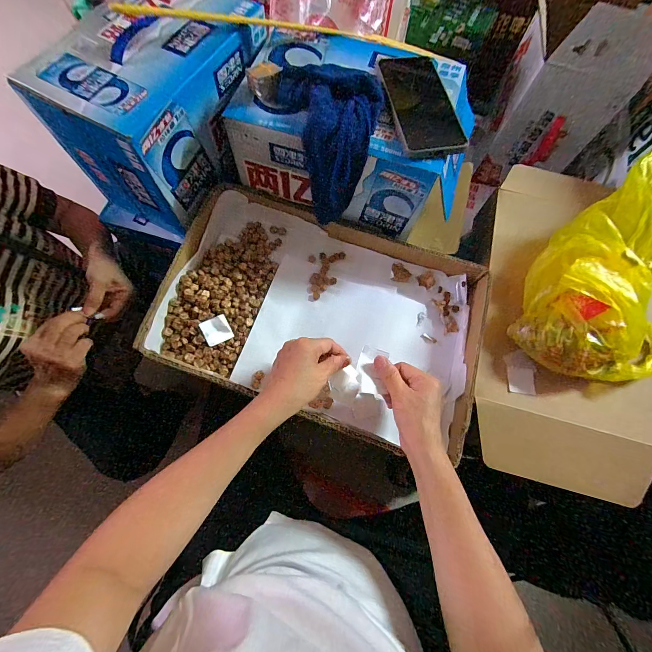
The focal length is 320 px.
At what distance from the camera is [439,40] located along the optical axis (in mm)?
650

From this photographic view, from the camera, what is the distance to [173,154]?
0.403 m

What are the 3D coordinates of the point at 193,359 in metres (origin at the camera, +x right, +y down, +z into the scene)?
(-0.180, 0.045, 0.433)

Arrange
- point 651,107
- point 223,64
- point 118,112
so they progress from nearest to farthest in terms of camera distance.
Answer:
1. point 118,112
2. point 223,64
3. point 651,107

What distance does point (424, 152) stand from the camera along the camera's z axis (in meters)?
0.377

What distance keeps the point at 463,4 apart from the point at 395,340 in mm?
787

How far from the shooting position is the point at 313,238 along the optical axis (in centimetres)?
52.8

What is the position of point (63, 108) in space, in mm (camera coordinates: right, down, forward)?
(-289, -239, 351)

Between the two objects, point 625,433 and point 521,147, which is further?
point 521,147

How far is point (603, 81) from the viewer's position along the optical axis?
1.876 ft

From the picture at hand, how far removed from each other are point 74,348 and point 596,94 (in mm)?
974

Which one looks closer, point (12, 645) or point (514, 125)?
point (12, 645)

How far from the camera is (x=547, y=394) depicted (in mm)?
454

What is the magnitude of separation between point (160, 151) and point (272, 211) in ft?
0.622

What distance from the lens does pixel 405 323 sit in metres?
0.493

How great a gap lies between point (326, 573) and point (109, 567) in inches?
7.72

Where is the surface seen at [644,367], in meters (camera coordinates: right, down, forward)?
(0.435, 0.057, 0.436)

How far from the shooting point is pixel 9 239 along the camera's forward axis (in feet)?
1.668

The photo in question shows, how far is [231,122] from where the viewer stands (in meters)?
0.395

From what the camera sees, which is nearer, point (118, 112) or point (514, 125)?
point (118, 112)

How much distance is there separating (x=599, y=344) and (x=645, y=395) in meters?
0.127

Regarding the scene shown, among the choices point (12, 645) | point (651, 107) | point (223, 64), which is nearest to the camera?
point (12, 645)

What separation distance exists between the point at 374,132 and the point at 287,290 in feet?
0.784
